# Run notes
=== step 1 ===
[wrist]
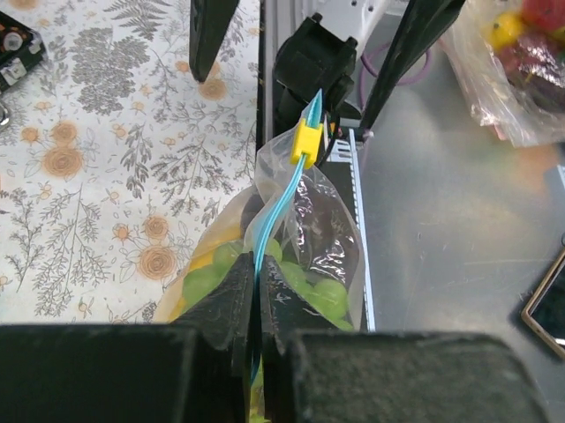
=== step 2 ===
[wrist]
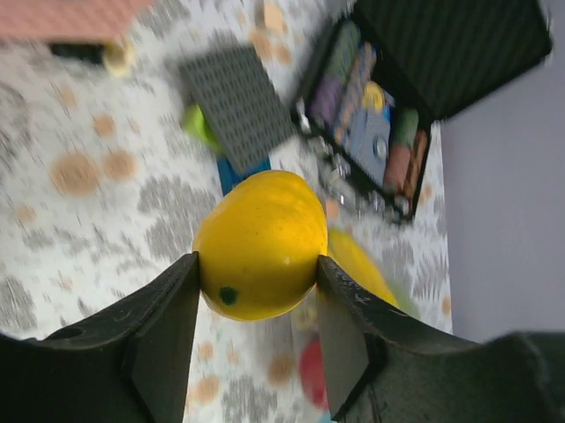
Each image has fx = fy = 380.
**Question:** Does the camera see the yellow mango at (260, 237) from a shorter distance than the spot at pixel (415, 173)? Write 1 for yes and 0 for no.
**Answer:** 1

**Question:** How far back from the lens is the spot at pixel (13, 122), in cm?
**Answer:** The photo places the spot at pixel (13, 122) at a depth of 29.4 cm.

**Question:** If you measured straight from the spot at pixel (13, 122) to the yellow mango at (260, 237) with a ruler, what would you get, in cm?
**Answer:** The spot at pixel (13, 122) and the yellow mango at (260, 237) are 27.8 cm apart.

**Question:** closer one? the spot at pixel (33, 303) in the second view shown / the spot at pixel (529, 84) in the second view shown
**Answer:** Between the spot at pixel (33, 303) in the second view shown and the spot at pixel (529, 84) in the second view shown, the one closer to the camera is the spot at pixel (33, 303) in the second view shown.

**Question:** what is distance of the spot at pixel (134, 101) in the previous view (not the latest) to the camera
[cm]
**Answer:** Relative to the camera, the spot at pixel (134, 101) in the previous view (not the latest) sits at a depth of 49.7 cm.

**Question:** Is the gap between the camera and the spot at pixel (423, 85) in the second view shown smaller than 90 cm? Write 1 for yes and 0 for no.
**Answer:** 1

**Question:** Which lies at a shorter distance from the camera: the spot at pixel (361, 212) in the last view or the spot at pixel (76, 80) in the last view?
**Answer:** Of the spot at pixel (361, 212) in the last view and the spot at pixel (76, 80) in the last view, the lower depth value goes to the spot at pixel (76, 80) in the last view.

